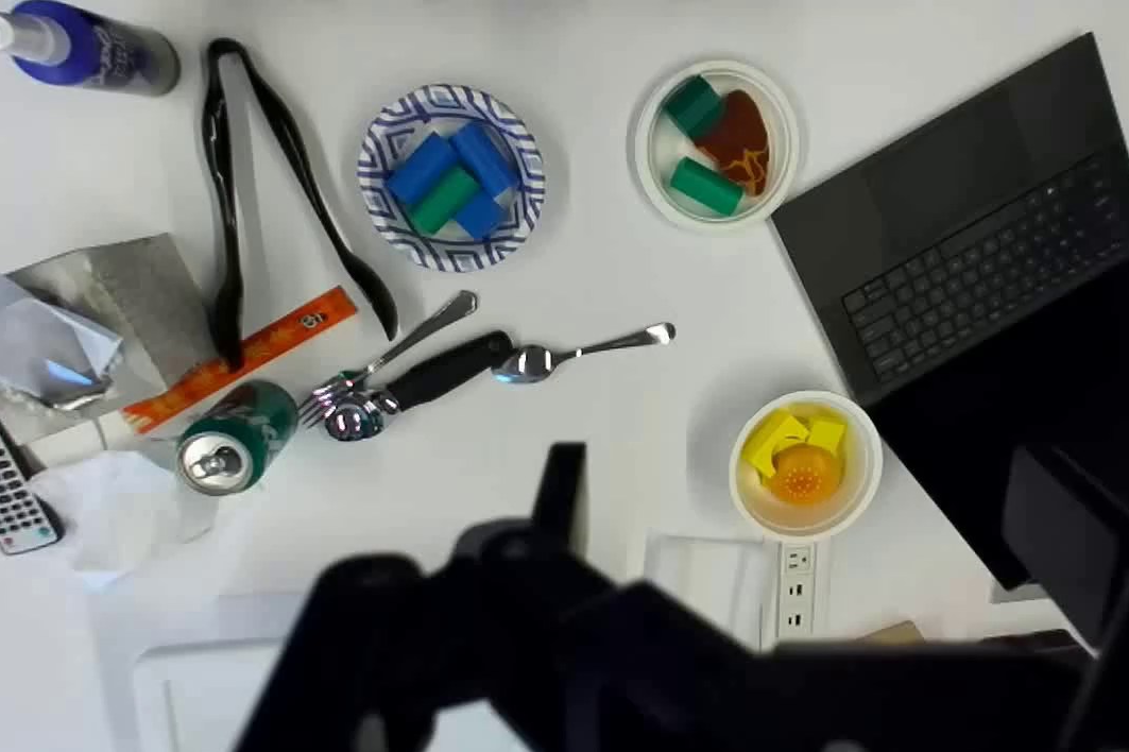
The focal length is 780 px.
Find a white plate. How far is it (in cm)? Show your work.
Position in the image: (644, 159)
Opposite edges: (629, 144), (802, 144)
Apparent size = 802 - 629 = 173 px
Actual size: about 15.5 cm
Depth = focal length * actual size / apparent size = 780 * 15.5 / 173 = 69.9 cm
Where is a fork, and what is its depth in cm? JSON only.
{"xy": [426, 329], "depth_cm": 70.8}
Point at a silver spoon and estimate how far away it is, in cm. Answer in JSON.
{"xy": [611, 345], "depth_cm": 74.4}
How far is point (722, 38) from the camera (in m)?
0.682
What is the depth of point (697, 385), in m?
0.776
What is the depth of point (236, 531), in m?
0.744
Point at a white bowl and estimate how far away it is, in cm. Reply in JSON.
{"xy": [872, 468], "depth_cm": 78.5}
